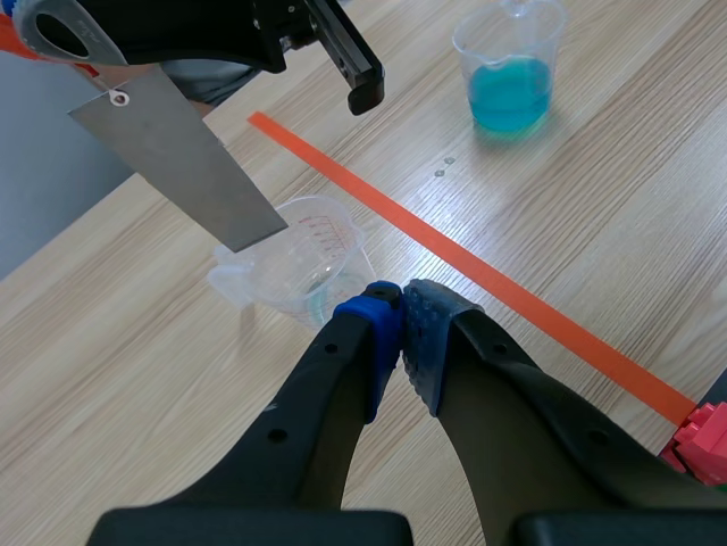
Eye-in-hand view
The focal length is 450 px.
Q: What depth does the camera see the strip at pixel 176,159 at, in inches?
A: Its depth is about 7.1in.
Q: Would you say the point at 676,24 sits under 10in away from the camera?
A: no
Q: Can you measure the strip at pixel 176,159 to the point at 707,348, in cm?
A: About 34.7cm apart.
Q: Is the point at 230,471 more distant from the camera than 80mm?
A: no
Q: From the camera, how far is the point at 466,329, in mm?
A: 97mm.
